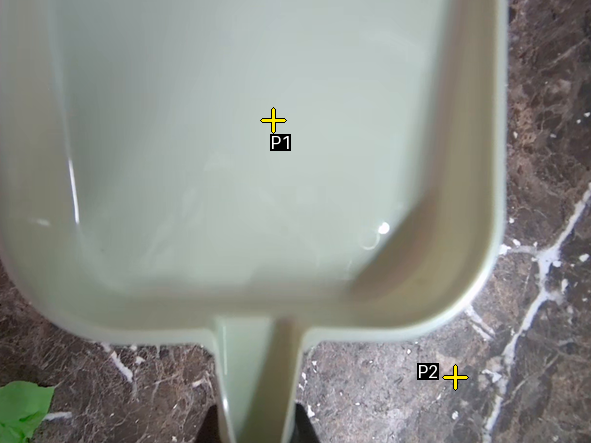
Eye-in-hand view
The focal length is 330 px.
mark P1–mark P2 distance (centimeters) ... 24.4
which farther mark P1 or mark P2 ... mark P2
